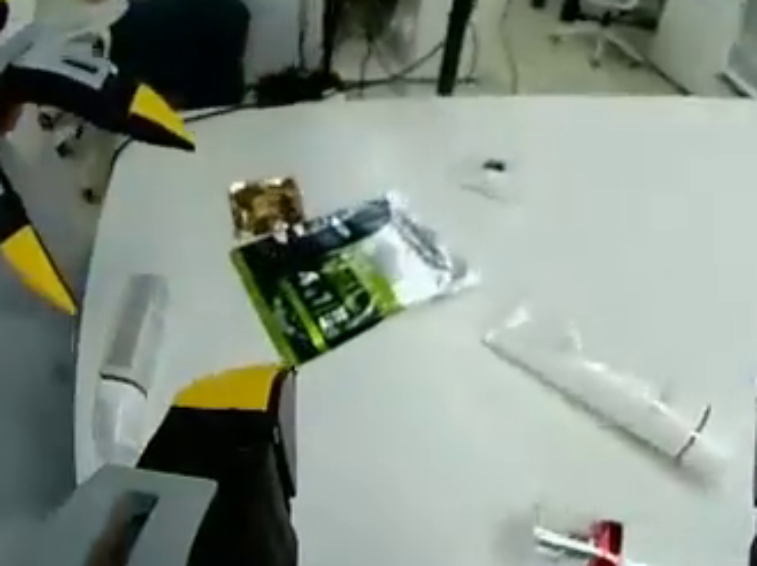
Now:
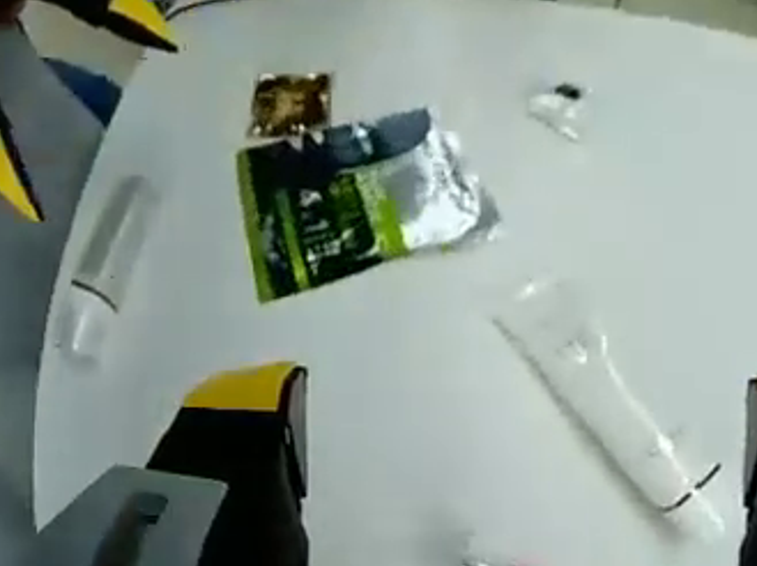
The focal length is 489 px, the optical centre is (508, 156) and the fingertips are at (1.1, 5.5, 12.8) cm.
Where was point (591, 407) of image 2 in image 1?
[588, 391]
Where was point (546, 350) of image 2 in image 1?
[537, 357]
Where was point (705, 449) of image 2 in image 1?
[694, 397]
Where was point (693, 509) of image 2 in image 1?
[701, 452]
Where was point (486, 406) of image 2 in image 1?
[505, 409]
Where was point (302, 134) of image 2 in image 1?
[284, 229]
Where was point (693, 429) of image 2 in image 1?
[679, 383]
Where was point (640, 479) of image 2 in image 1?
[648, 435]
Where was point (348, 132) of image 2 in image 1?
[323, 222]
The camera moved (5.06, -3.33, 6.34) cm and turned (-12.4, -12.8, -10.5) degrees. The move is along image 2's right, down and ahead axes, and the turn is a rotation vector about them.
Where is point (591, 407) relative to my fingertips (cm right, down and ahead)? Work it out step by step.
Match in image 1: (588, 391)
Lens distortion: noticeable, but triangulation still works here
With the camera's turn undone = (588, 391) rotated by (12.4, 12.8, 10.5) degrees = (660, 300)
Shift in y = 300 - 407 = -107 px
Pixels from centre = 300 - 156 = 144 px
Depth = (focal length * move down - pixels from centre * move ahead) / shift = (489 * (-3.33) - 144 * 6.34) / (-107) = (-1628.37 - 912.96) / (-107) = -2541.33 / (-107) = 23.8 cm
Right of the camera ≈ 4.5 cm
Down from the camera ≈ 13.7 cm
Offset = (right, down, depth) - fingertips = (4.5, 13.7, 23.8) - (1.1, 5.5, 12.8) = (3.4, 8.2, 11.0) cm
Between the fingers? no
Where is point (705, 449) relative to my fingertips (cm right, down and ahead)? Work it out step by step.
Match in image 1: (694, 397)
Lens distortion: too large to triangulate
Depth ≈ 23.9 cm
Right of the camera ≈ 11.9 cm
Down from the camera ≈ 17.8 cm
Offset = (right, down, depth) - fingertips = (11.9, 17.8, 23.9) - (1.1, 5.5, 12.8) = (10.8, 12.3, 11.1) cm
Between the fingers? no
